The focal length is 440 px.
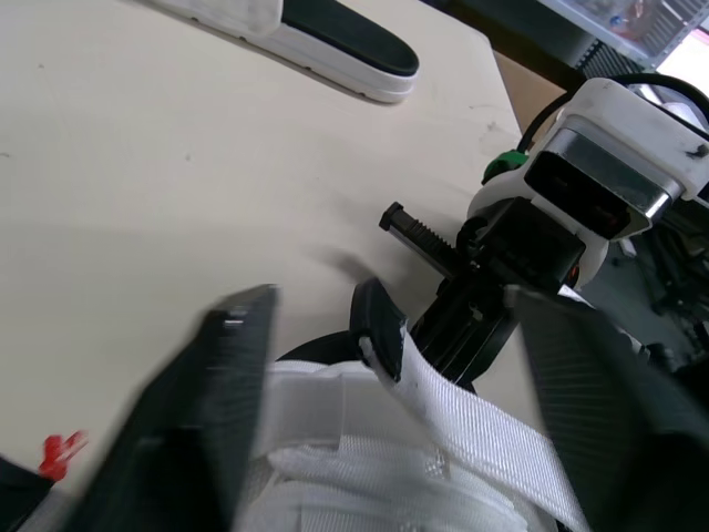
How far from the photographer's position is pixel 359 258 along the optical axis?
9.24 inches

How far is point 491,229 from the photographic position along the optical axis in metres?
0.181

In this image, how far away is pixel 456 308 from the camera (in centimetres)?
18.0

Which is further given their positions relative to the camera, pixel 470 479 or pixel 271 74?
pixel 271 74

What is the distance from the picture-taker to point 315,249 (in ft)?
0.740

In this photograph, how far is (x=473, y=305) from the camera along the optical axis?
180mm

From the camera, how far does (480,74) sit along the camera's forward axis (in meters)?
0.501

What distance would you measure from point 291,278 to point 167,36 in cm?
20.5

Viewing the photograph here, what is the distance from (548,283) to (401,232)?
0.070m

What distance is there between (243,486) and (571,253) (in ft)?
0.492

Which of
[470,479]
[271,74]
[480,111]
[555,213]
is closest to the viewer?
[470,479]

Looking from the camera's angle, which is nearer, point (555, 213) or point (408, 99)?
point (555, 213)

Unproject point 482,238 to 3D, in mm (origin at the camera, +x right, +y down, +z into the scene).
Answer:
(52, -11, 183)

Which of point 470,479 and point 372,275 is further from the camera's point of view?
point 372,275

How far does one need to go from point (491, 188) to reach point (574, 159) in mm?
63

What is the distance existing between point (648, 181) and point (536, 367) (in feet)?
0.274

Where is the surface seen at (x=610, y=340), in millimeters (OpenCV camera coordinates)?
(44, 13, 74)

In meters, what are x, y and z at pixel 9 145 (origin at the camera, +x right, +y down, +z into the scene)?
(-0.153, -0.053, 0.188)

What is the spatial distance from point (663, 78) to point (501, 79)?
1.132ft

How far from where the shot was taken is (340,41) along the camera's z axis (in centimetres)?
32.2

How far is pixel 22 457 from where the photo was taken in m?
0.126

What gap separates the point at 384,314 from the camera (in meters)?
0.098

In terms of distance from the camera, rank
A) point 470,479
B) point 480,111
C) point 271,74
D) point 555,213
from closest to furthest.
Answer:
1. point 470,479
2. point 555,213
3. point 271,74
4. point 480,111
